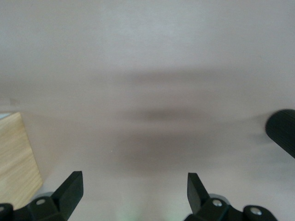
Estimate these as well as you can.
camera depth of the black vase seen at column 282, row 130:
42.2 centimetres
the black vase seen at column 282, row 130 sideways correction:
right: 33.2 centimetres
